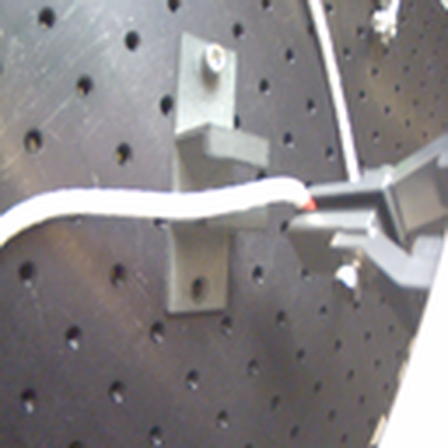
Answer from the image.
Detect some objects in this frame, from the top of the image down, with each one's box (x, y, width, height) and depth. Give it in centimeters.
1. white cable: [308, 0, 52, 182]; 21.8 cm
2. white cable: [371, 0, 31, 46]; 22.8 cm
3. gray metal bracket: [168, 35, 102, 280]; 12.6 cm
4. silver screw: [203, 42, 25, 35]; 15.3 cm
5. white cable: [0, 178, 315, 70]; 11.2 cm

